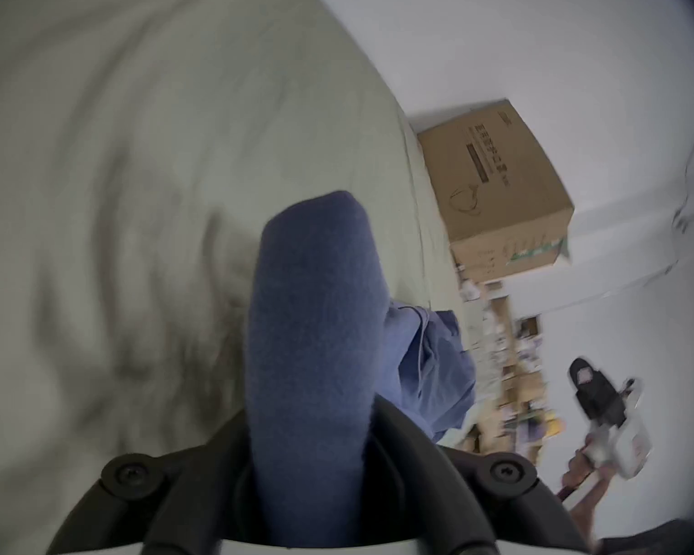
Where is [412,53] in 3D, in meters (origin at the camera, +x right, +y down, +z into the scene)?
(0.271, -0.814, 0.698)

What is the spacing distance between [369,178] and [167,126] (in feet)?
0.99

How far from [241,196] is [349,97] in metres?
0.39

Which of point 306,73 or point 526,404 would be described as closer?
point 306,73

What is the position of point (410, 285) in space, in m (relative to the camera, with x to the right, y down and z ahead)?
(0.106, 0.014, 0.422)

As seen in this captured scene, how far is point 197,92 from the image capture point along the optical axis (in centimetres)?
12.4

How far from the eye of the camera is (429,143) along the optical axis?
1.03m

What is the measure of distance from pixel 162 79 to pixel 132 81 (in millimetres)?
23

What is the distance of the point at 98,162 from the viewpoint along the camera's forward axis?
0.236ft

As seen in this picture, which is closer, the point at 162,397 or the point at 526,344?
the point at 162,397

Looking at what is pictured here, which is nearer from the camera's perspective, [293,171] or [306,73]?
[293,171]

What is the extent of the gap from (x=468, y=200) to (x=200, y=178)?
93.6 centimetres

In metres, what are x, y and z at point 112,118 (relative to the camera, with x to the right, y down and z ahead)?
(-0.116, -0.080, 0.075)

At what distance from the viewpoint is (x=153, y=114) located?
9.7 cm

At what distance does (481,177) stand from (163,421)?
106.8cm

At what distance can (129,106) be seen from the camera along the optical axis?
8.3cm

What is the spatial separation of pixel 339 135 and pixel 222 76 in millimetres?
189

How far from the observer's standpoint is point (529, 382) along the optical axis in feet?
6.39

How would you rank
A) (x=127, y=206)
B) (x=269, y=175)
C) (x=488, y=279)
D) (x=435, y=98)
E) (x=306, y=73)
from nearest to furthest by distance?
(x=127, y=206) → (x=269, y=175) → (x=306, y=73) → (x=435, y=98) → (x=488, y=279)

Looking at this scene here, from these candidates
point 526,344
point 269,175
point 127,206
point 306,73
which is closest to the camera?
point 127,206

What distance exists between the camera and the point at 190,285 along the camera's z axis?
0.371 feet

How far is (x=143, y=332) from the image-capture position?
88 millimetres

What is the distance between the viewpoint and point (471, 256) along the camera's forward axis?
37.15 inches
